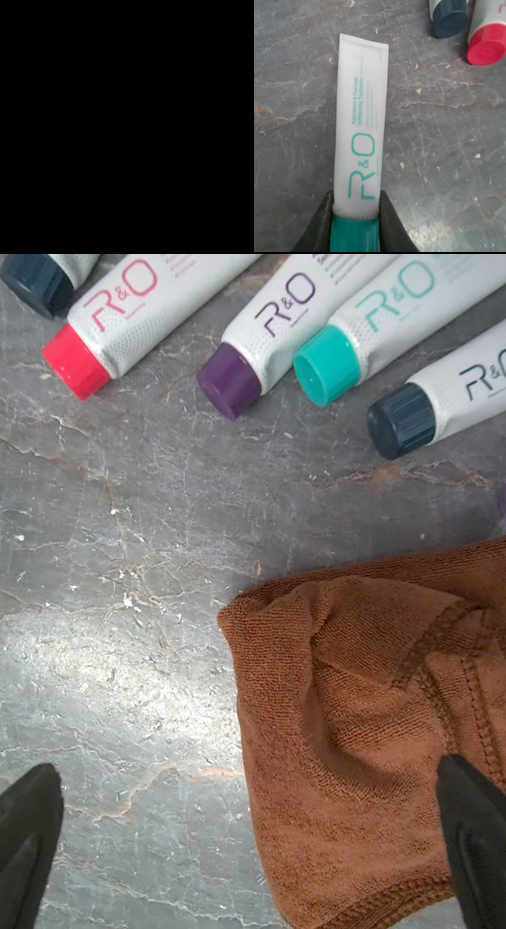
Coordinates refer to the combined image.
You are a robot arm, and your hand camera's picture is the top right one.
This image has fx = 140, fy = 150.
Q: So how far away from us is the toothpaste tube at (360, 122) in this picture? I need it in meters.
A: Estimated at 0.09m.
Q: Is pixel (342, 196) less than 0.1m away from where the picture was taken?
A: yes
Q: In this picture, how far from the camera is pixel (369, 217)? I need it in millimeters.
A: Estimated at 75mm.
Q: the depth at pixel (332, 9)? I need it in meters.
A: 0.14m.
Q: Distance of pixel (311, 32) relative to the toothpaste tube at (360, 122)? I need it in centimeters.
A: About 11cm apart.
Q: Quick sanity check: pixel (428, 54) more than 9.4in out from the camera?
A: no
